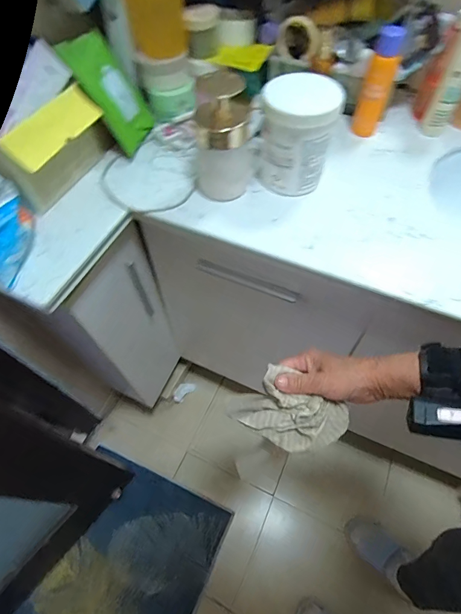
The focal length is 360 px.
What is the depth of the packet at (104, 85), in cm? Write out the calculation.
Edge pixels: (64, 41), (138, 148)
True size ≈ 21.8 cm
Apparent size = √((138 - 64)² + (148 - 41)²) = 130 px
Distance = focal length · true size / apparent size = 360 · 21.8 / 130 = 60.4 cm
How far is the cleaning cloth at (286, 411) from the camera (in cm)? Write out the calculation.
Edge pixels: (241, 395), (324, 447)
True size ≈ 11.8 cm
Apparent size = √((324 - 241)² + (447 - 395)²) = 98 px
Distance = focal length · true size / apparent size = 360 · 11.8 / 98 = 43.3 cm
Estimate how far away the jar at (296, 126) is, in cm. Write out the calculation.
Edge pixels: (301, 72), (301, 195)
True size ≈ 18.9 cm
Apparent size = 195 - 72 = 123 px
Distance = focal length · true size / apparent size = 360 · 18.9 / 123 = 55.3 cm
